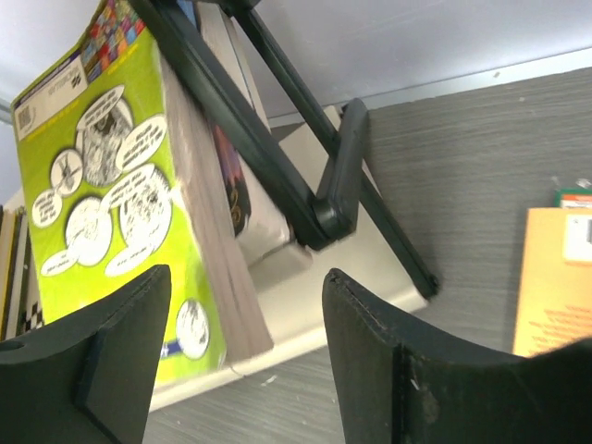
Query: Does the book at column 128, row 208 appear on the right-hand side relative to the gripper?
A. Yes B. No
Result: B
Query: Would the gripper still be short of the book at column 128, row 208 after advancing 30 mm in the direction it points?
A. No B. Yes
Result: B
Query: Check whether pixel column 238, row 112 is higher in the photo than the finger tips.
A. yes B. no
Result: A
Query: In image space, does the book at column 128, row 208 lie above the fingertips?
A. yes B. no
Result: A
